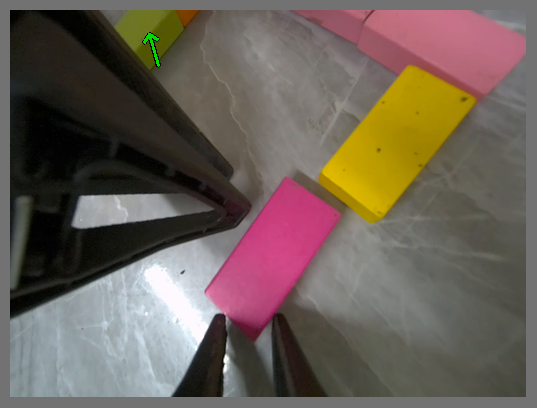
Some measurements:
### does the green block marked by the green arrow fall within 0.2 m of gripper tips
Yes.

